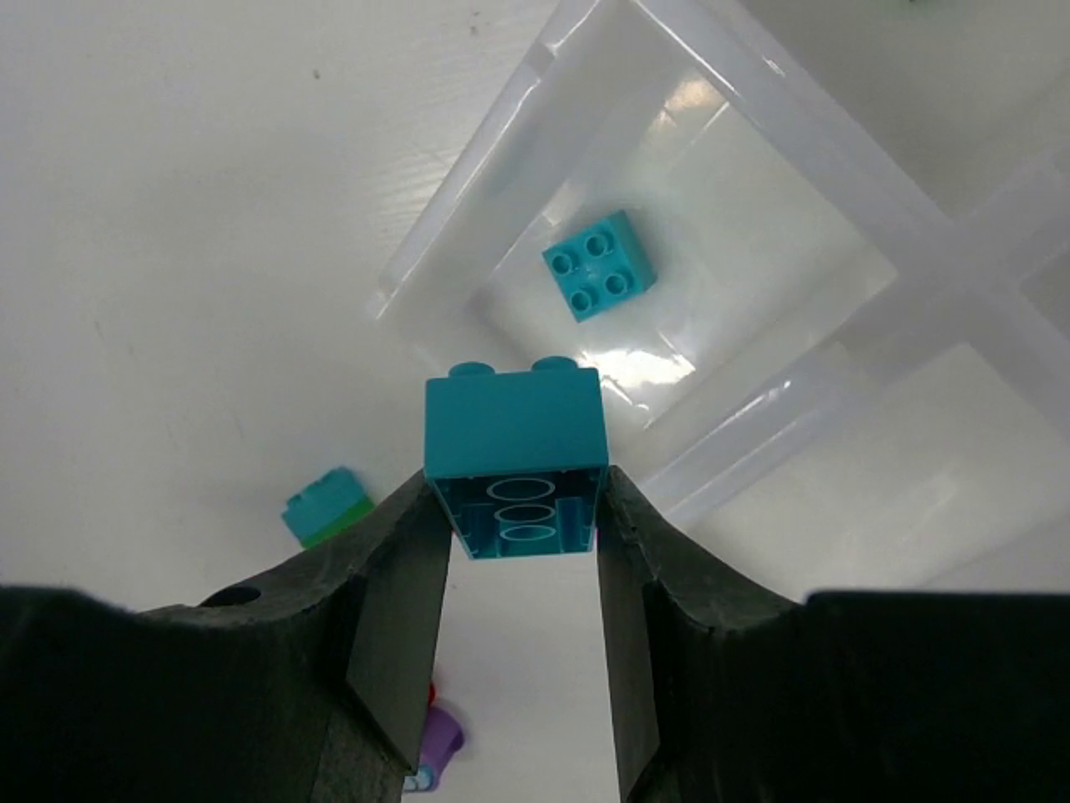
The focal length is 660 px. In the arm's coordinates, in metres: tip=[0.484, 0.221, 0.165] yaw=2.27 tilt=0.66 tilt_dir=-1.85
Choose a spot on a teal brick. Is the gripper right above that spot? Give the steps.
Teal brick: pixel (514, 439)
Where the gripper would land: (524, 479)
Gap right in the image ≈ 0.012 m
Gap up in the image ≈ 0.024 m
Image right, in the arm's axes = (cos(yaw), sin(yaw)) = (cos(2.27), sin(2.27)) = (-0.644, 0.765)
Image up, in the arm's axes = (-sin(yaw), cos(yaw)) = (-0.765, -0.644)
Move = gap right × image right + gap up × image up = 0.012 × (-0.644, 0.765) + 0.024 × (-0.765, -0.644) = (-0.026, -0.006) m
New position = tip + move = (0.484, 0.221) + (-0.026, -0.006) = (0.458, 0.215) m
Distance to move = √((-0.026)² + (-0.006)²) = 0.027 m
Lined up (within 0.02 m)? 0.027 ≥ 0.02, so no
